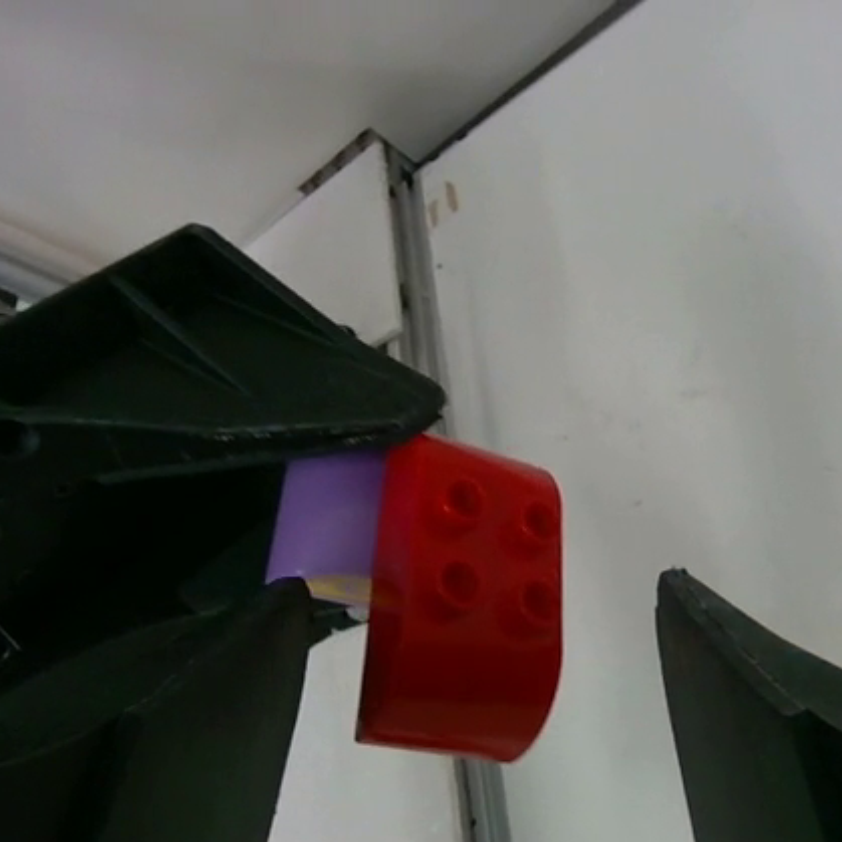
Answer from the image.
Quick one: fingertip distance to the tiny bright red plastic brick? Roughly 1.3 centimeters.
